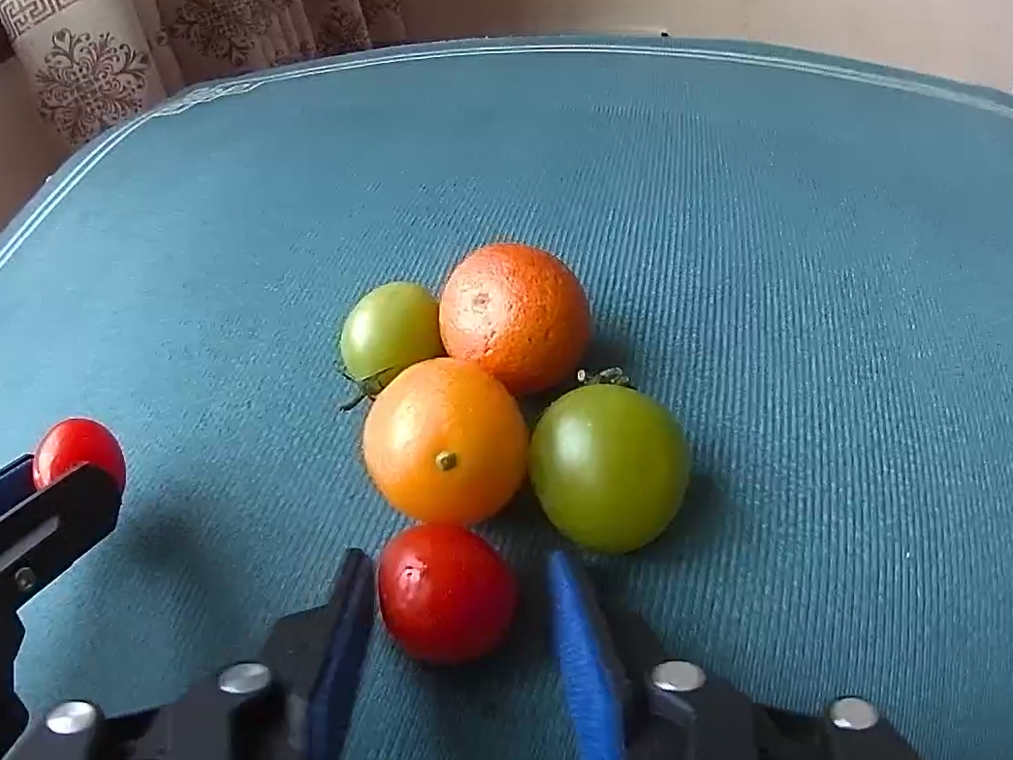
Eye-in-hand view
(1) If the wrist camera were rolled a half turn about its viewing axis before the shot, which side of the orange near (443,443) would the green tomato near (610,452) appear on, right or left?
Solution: left
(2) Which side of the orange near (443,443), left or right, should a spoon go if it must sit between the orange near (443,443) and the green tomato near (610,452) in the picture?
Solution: right
